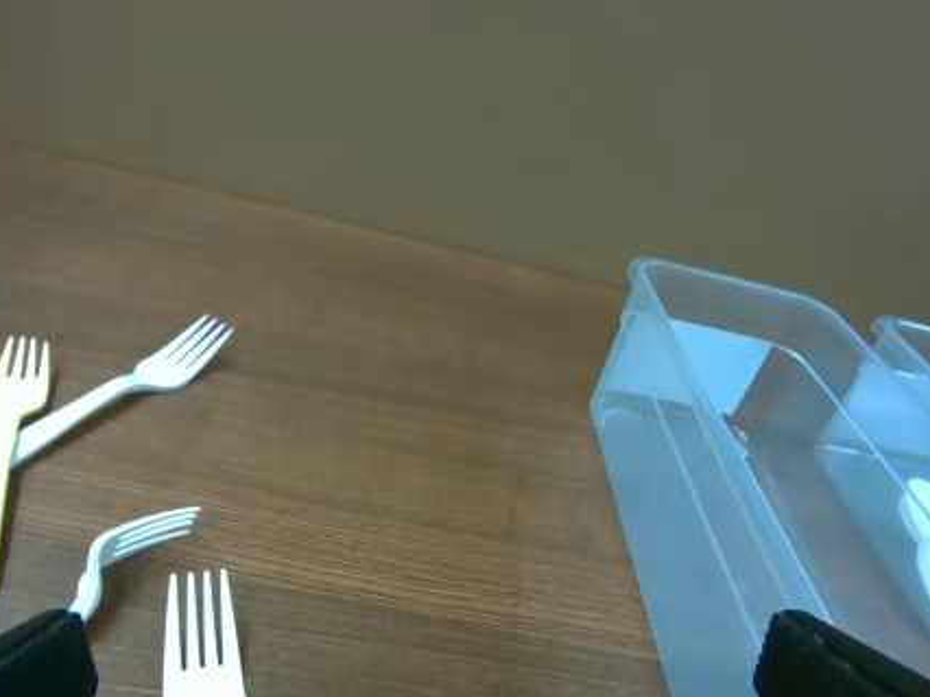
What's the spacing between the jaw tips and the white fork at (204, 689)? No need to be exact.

18 centimeters

